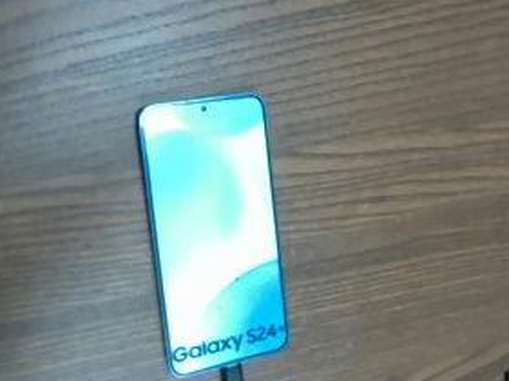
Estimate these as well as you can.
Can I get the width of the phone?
7.4 cm

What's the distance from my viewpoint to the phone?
33.8 cm

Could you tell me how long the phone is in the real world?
15.7 cm

